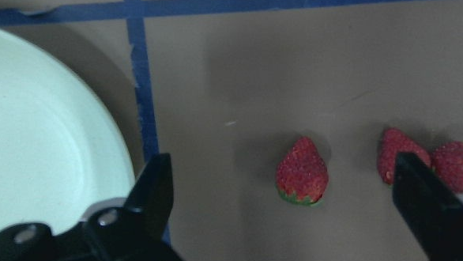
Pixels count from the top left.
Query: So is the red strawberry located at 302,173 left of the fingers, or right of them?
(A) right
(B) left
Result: A
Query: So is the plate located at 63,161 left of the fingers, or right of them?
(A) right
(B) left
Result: B
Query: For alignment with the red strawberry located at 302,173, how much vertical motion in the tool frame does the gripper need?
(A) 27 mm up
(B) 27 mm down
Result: B
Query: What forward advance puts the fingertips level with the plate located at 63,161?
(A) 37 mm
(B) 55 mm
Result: B
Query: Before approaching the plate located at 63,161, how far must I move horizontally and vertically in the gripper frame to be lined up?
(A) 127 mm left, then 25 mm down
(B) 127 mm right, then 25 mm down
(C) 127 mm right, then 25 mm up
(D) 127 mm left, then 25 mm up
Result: A
